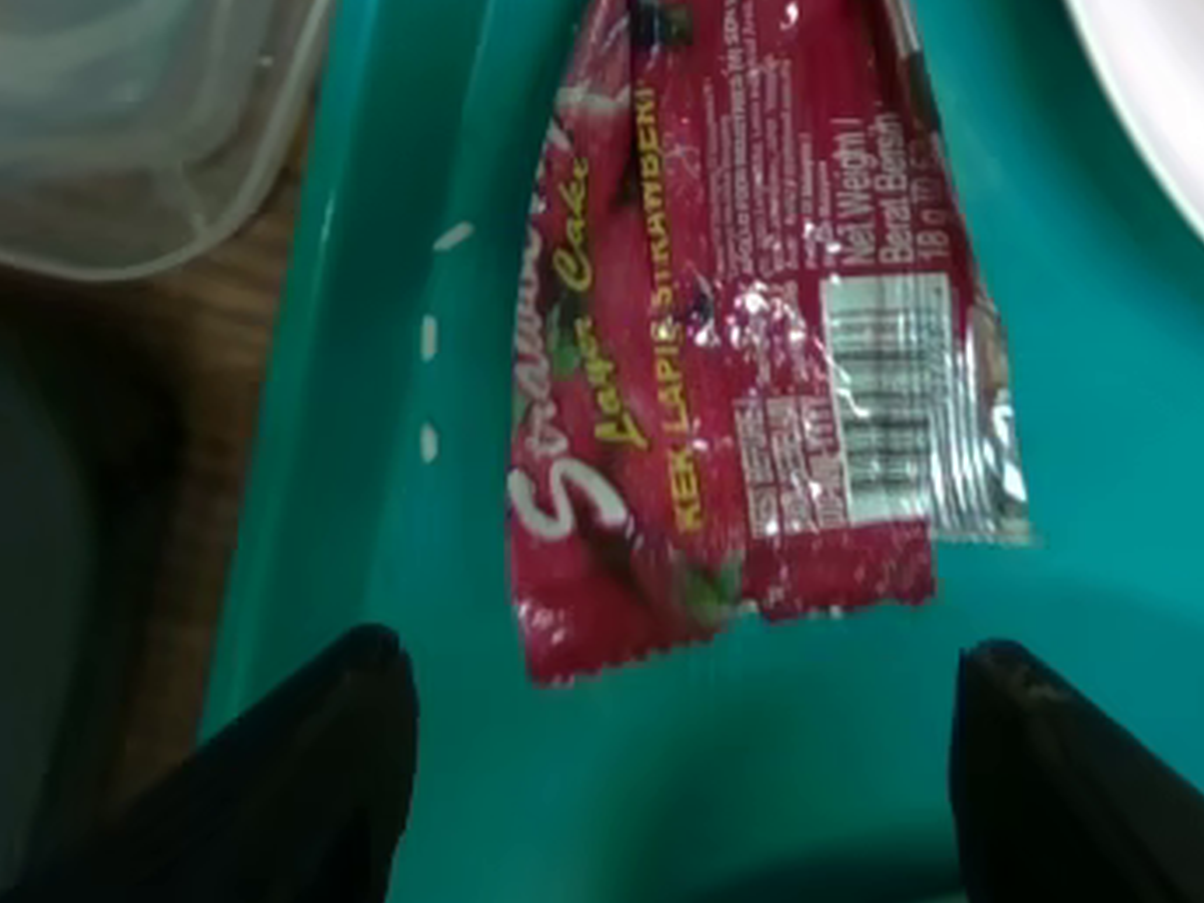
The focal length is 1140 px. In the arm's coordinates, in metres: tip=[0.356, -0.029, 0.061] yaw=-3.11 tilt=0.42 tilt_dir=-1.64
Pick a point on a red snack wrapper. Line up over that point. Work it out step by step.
Red snack wrapper: pixel (761, 372)
Where the gripper would land: (665, 539)
Gap right in the picture ~ 0.013 m
Gap up in the picture ~ 0.021 m
Picture right, in the arm's axes = (cos(yaw), sin(yaw)) = (cos(-3.11), sin(-3.11)) = (-1.000, -0.032)
Picture up, in the arm's axes = (-sin(yaw), cos(yaw)) = (0.032, -1.000)
Move = gap right * picture right + gap up * picture up = 0.013 * (-1.000, -0.032) + 0.021 * (0.032, -1.000) = (-0.012, -0.021) m
Goal = tip + move = (0.356, -0.029) + (-0.012, -0.021) = (0.344, -0.050) m
Distance to move = sqrt((-0.012)**2 + (-0.021)**2) = 0.024 m
Lined up before the move (within 0.02 m)? 0.024 >= 0.02, so no
